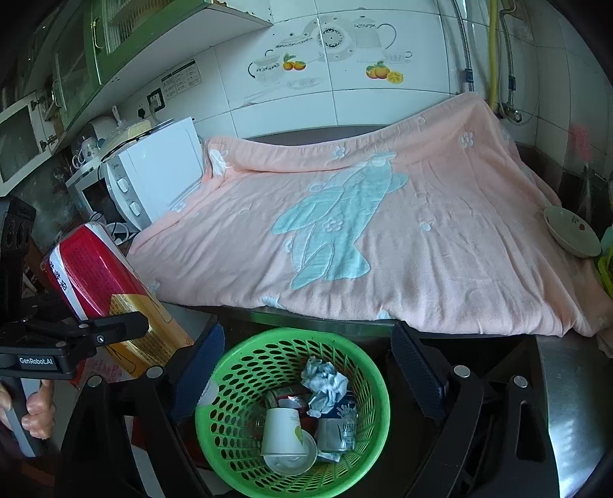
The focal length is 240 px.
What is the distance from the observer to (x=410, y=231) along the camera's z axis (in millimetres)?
377

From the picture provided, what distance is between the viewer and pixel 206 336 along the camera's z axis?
0.10 m

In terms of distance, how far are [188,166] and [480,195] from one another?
0.79 meters

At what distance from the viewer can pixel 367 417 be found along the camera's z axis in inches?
11.71

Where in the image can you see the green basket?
[368,433]

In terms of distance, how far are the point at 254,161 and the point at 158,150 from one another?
0.962 ft

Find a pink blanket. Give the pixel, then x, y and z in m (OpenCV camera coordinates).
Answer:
[383,230], at (0.135, -0.052, 0.391)

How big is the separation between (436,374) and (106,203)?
2.871 feet

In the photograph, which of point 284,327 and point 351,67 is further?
point 351,67

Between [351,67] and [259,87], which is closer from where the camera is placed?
[351,67]

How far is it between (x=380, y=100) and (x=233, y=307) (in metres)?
0.61

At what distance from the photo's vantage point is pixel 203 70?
1.684 feet

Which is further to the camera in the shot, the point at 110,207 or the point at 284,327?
the point at 110,207

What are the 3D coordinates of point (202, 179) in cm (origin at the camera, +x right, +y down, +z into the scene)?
(-32.8, -25.6, 66.5)

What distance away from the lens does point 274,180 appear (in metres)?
0.63

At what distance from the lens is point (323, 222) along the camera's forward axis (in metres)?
0.44

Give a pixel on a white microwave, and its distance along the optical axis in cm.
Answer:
[153,172], 49.2 cm

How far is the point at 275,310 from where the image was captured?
306mm

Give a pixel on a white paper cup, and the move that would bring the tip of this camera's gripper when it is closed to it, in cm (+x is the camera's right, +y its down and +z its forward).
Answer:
[284,433], offset (-3.4, 22.5, 15.8)

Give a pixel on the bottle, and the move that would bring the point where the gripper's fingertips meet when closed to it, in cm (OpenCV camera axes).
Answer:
(111, 303), offset (-13.4, -0.7, -1.0)

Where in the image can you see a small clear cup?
(295,462)

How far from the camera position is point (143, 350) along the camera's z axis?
0.13m

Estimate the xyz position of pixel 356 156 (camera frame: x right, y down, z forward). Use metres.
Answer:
(0.134, -0.274, 0.570)
